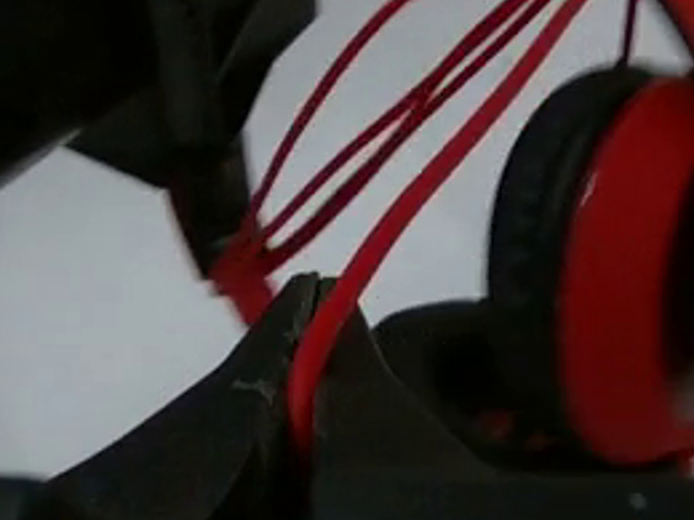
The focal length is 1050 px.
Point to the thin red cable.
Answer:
[404, 201]

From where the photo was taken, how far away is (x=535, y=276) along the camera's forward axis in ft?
0.683

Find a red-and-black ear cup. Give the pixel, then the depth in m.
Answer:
(644, 268), 0.207 m

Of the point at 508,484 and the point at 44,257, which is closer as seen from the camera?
the point at 508,484

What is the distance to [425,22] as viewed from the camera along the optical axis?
573mm

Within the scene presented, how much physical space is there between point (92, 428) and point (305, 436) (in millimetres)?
458

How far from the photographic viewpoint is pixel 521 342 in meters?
0.216

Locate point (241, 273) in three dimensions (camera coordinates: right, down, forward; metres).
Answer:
(-0.030, 0.003, 0.300)

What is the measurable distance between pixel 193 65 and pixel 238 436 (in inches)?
6.68

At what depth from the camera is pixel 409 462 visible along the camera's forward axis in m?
0.084

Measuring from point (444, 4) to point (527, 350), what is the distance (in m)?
0.393

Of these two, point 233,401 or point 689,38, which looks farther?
point 689,38

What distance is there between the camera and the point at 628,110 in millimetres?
204

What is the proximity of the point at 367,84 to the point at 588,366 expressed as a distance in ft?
1.237

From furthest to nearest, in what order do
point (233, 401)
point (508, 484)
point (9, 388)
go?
point (9, 388) → point (233, 401) → point (508, 484)

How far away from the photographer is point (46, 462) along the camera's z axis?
1.732 feet

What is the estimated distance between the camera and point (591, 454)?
228 mm

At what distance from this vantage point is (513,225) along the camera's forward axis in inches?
8.36

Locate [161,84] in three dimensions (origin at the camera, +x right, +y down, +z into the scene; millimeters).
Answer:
(-44, -42, 249)
